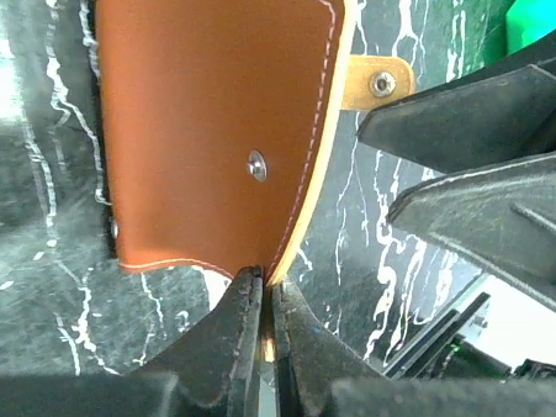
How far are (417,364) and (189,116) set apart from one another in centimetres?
40.3

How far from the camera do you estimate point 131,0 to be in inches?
5.42

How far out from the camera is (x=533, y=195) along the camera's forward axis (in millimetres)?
159

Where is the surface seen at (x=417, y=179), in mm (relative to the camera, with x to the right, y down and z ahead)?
(90, -19, 347)

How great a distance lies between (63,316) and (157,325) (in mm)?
44

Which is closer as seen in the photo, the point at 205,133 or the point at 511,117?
the point at 205,133

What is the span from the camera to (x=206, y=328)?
0.327 feet

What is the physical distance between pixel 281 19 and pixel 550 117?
0.439ft

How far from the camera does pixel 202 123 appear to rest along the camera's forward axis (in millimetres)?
142

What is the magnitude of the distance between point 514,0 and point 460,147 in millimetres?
211

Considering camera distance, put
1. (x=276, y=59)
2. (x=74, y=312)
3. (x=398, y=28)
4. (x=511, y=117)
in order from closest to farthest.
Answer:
(x=276, y=59) < (x=74, y=312) < (x=511, y=117) < (x=398, y=28)

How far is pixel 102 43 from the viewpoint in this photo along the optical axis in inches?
5.77

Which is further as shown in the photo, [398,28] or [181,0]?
[398,28]

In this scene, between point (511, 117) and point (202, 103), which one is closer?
point (202, 103)

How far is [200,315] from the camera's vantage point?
230 mm

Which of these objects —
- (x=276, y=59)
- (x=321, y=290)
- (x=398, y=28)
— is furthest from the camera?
(x=321, y=290)

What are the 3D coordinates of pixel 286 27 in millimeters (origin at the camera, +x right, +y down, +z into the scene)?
(2, -38, 114)

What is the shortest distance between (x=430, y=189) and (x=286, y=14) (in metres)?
0.073

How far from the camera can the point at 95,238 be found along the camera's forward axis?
17.5cm

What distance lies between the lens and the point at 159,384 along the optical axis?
3.5cm

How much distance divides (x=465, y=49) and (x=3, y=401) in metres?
0.344

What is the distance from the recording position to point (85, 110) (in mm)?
156

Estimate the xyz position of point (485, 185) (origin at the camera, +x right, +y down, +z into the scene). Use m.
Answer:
(0.061, -0.007, 0.156)
